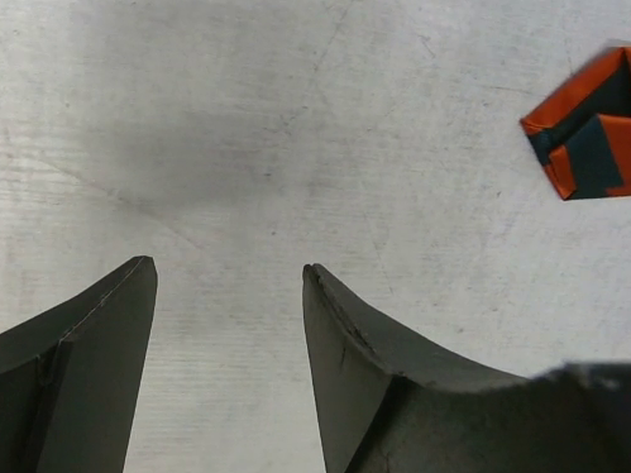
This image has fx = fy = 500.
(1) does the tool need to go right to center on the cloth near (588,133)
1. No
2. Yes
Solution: 2
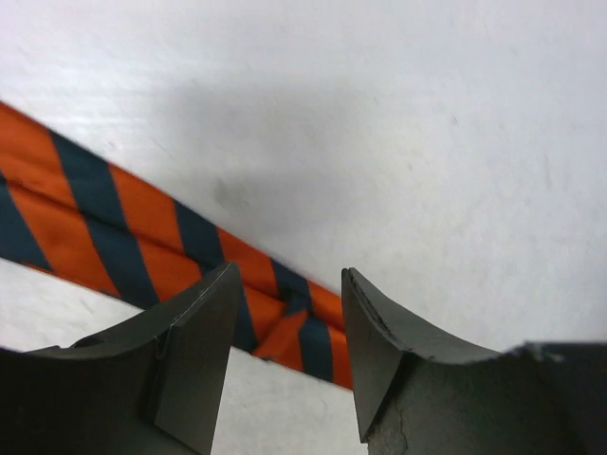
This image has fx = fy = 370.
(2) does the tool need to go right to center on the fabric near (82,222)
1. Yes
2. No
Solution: 2
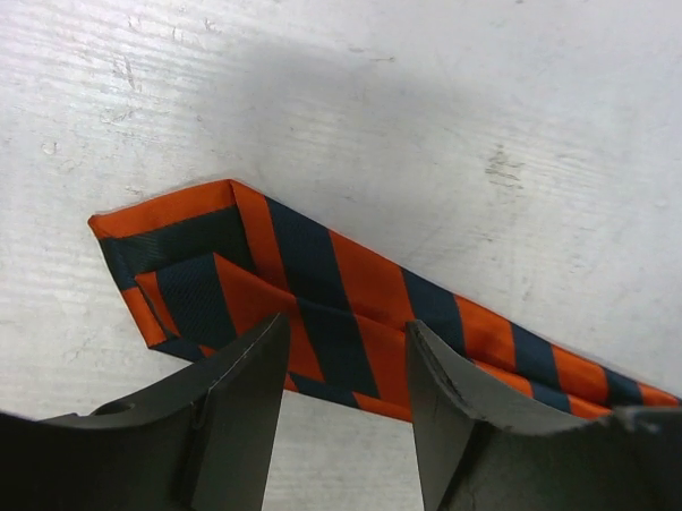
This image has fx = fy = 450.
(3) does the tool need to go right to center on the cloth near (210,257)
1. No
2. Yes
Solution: 1
